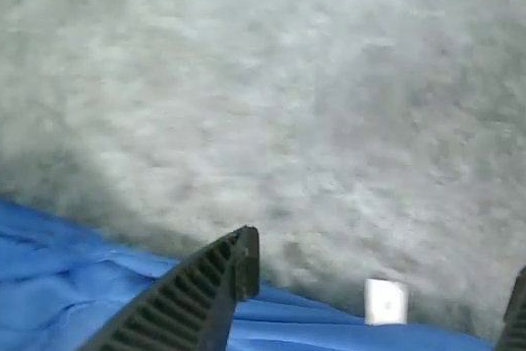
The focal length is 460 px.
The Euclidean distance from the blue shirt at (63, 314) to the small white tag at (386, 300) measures 4.9in.
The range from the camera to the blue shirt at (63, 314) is 6.8in.
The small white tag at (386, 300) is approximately 0.7in in width.
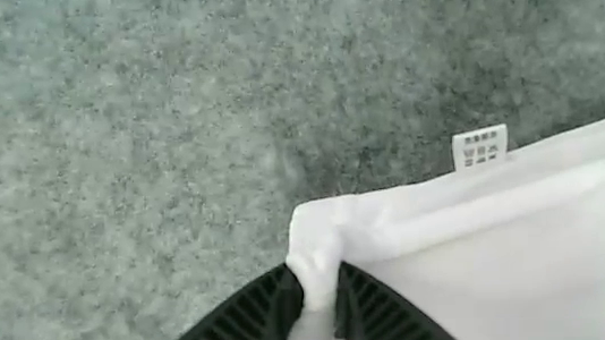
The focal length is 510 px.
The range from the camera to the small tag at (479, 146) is 5.8in.
